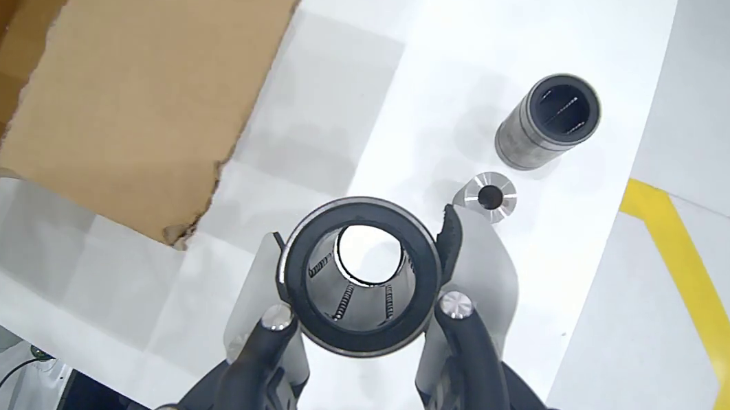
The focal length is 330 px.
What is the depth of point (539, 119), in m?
0.219
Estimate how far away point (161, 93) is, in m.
0.139
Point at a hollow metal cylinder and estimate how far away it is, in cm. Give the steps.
Location: (558, 112)
Edge pixels: (496, 149), (594, 92)
Apparent size = √((594 - 496)² + (149 - 92)²) = 113 px
True size ≈ 8.1 cm
Depth = focal length × true size / apparent size = 330 × 8.1 / 113 = 23.7 cm
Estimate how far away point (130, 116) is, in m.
0.140
